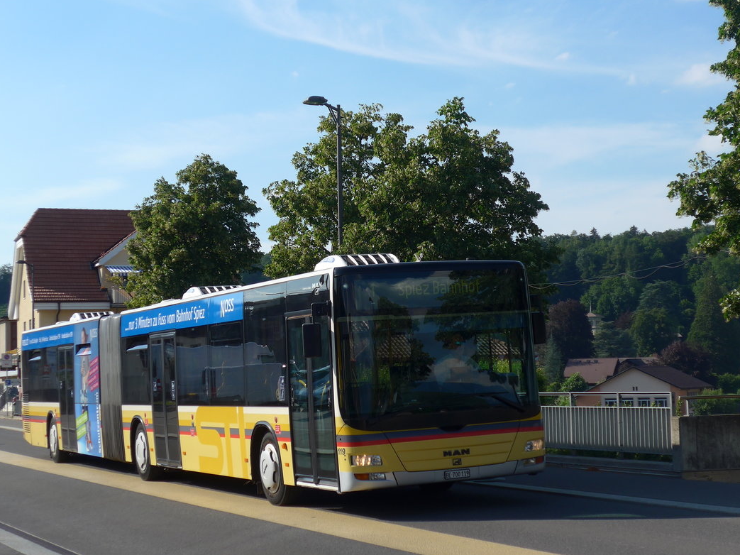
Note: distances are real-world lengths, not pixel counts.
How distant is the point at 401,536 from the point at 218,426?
5209 mm

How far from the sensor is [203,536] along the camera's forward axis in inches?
434

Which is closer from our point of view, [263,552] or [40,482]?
[263,552]

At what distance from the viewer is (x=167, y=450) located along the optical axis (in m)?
16.9

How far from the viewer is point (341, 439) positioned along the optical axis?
11.6m

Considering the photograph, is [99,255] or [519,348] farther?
[99,255]

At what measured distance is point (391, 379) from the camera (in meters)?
11.7

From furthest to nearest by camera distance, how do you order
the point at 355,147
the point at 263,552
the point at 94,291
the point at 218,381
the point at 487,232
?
the point at 94,291 > the point at 355,147 > the point at 487,232 > the point at 218,381 > the point at 263,552

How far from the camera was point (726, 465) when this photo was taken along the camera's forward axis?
16.3 meters

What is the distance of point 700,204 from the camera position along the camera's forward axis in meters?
23.0

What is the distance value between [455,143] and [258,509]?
2030 cm

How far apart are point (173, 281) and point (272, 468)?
88.1ft

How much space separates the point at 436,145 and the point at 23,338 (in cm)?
1310

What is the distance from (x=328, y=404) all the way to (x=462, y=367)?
1560mm

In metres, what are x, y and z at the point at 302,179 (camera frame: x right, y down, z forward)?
(-2.45, -3.58, 38.74)

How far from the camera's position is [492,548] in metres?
9.49

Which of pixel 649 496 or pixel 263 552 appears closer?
pixel 263 552

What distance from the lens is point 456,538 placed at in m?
10.2

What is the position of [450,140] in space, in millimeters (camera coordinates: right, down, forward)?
(2387, -4088, 31753)

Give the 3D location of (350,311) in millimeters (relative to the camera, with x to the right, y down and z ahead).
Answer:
(-221, 382, 11847)

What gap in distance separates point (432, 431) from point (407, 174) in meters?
19.8

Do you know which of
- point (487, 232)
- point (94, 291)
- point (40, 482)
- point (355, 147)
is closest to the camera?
point (40, 482)

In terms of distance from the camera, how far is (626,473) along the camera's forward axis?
1626 cm
